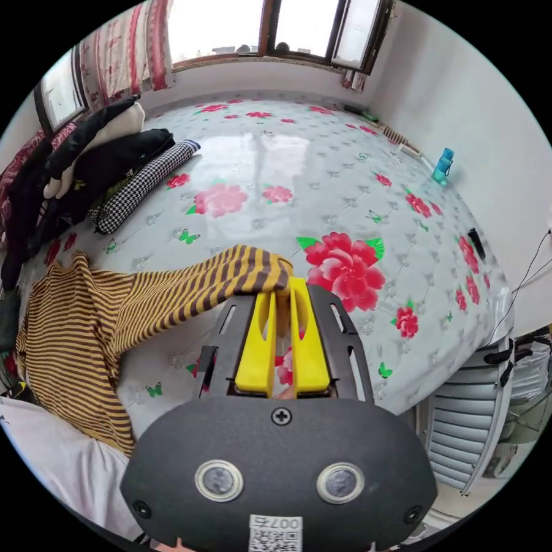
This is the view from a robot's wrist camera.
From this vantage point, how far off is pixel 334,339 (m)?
About 0.072 m.
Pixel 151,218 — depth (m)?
Close to 0.304 m.
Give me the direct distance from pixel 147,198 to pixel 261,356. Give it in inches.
Around 18.4 in.
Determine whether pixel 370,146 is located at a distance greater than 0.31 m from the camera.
yes
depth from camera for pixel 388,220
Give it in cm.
It's roughly 35.3 cm from the lens.
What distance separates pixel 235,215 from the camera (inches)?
It's roughly 12.5 in from the lens.
